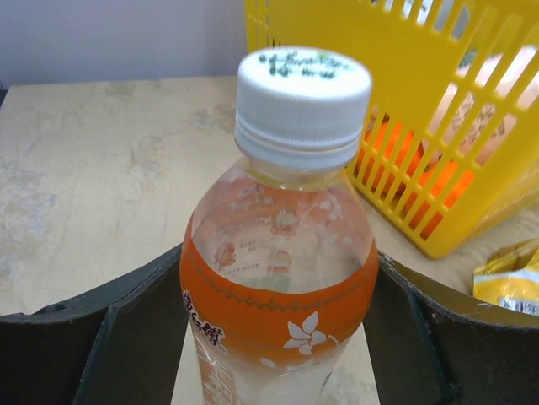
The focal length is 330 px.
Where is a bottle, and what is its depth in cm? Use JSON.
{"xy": [280, 261], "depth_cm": 9.1}
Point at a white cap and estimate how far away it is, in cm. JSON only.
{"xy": [301, 105], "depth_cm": 7.5}
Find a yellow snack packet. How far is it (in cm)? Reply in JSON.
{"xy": [506, 283], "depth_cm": 26.4}
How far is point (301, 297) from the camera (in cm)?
9.1
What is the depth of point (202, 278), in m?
0.097
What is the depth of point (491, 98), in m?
0.211
